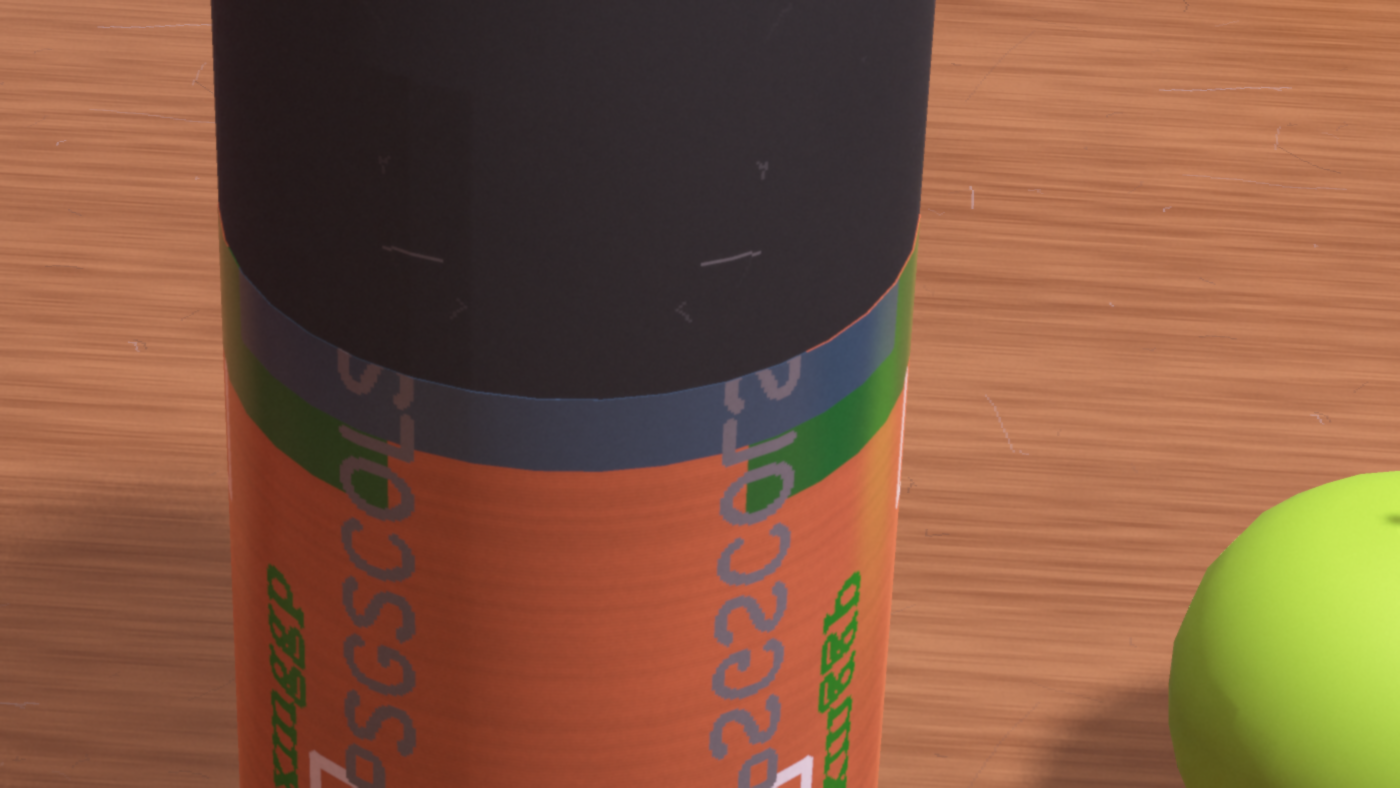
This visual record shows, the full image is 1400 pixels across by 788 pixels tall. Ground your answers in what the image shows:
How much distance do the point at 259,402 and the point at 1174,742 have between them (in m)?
0.18

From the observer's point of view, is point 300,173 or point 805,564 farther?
point 805,564

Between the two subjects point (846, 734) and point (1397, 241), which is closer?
point (846, 734)

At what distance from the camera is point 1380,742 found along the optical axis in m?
0.56

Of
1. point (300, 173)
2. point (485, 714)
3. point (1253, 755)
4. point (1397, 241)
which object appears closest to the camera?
point (300, 173)

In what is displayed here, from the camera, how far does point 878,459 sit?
18.62 inches

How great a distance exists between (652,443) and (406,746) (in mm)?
51

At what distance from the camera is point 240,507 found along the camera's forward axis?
0.48 m

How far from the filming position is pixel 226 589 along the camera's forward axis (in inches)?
25.77

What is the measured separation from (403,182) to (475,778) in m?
0.08

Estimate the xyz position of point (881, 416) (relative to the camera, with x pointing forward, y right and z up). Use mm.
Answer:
(469, 20, -2)

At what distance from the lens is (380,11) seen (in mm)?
423

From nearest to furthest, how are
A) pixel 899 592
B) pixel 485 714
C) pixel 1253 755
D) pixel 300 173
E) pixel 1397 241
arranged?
pixel 300 173 < pixel 485 714 < pixel 1253 755 < pixel 899 592 < pixel 1397 241

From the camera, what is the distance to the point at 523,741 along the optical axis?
0.47 m

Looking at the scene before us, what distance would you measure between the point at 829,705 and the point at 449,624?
0.159 ft

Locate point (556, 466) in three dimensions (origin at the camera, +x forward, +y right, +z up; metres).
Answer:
(0.446, -0.015, -0.007)

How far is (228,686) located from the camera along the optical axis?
0.64 m

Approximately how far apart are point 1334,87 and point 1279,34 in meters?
0.02

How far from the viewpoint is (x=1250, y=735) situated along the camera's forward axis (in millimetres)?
575

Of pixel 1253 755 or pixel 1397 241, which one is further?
pixel 1397 241

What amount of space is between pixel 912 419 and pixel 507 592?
0.24 meters

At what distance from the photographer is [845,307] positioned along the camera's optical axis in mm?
452

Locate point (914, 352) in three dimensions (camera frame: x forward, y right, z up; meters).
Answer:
(0.711, 0.035, 0.007)
